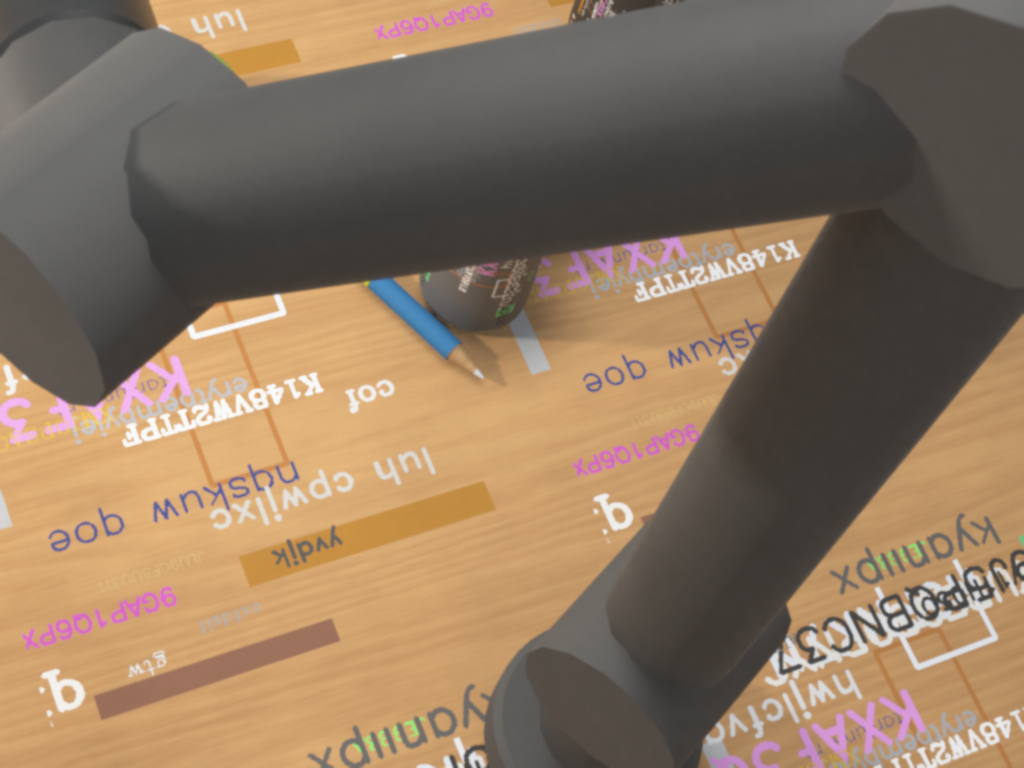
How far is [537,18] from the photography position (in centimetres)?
123.7

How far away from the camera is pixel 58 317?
57.7 centimetres

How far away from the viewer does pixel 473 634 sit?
40.62 inches

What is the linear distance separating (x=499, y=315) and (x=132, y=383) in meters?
0.21

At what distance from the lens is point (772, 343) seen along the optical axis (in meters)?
0.63

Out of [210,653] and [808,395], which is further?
[210,653]

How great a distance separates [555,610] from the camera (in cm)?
104.8

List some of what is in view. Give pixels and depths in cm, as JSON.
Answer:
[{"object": "marker", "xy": [423, 323], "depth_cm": 110.0}]

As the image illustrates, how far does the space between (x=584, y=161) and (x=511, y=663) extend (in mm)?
517

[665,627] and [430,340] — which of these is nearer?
[665,627]

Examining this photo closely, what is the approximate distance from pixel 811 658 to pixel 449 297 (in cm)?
29.0

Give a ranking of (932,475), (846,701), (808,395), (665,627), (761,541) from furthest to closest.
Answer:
1. (932,475)
2. (846,701)
3. (665,627)
4. (761,541)
5. (808,395)

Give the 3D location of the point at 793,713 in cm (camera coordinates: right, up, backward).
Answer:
(15.6, -18.2, -104.7)

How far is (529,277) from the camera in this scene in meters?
1.08

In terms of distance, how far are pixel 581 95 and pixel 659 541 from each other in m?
0.29

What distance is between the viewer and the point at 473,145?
1.747ft

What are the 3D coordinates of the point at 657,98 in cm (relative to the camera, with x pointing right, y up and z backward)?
(3.9, 7.7, -51.1)

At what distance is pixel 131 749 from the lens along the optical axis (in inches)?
38.07
